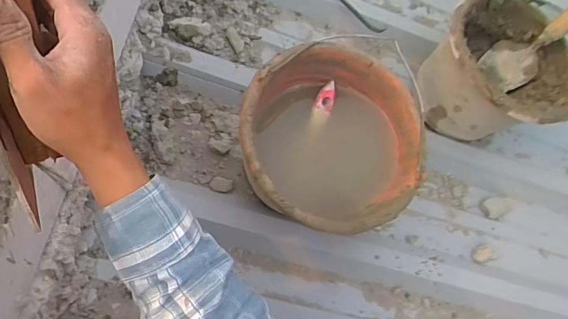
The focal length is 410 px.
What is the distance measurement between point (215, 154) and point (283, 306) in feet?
0.803

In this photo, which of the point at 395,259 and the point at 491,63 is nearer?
the point at 395,259

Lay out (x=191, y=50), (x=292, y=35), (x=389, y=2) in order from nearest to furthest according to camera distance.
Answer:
1. (x=191, y=50)
2. (x=292, y=35)
3. (x=389, y=2)

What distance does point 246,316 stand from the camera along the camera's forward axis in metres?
0.318

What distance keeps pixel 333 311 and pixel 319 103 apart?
0.309m

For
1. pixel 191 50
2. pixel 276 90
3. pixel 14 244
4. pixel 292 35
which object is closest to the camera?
pixel 14 244

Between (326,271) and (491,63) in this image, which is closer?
(326,271)

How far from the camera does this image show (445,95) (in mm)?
692

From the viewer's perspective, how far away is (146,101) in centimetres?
60.3

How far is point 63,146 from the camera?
0.253 metres

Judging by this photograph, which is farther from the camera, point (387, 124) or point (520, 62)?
point (520, 62)

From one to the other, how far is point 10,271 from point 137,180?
230 mm

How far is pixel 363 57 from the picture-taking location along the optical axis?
0.561 metres

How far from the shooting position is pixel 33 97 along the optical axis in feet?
0.739

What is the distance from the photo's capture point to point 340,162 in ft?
1.938

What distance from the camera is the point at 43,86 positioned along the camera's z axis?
22.5cm

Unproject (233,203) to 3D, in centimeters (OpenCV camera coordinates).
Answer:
(-7.6, 6.5, 60.7)

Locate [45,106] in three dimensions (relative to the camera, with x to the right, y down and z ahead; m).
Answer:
(-0.139, -0.031, 0.230)

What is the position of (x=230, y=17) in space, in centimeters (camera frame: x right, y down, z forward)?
(-9.2, -24.1, 69.7)

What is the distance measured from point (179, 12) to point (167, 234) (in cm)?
48.4

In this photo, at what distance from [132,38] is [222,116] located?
17.3cm

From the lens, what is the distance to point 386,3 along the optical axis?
32.99 inches

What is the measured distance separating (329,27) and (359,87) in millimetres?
222
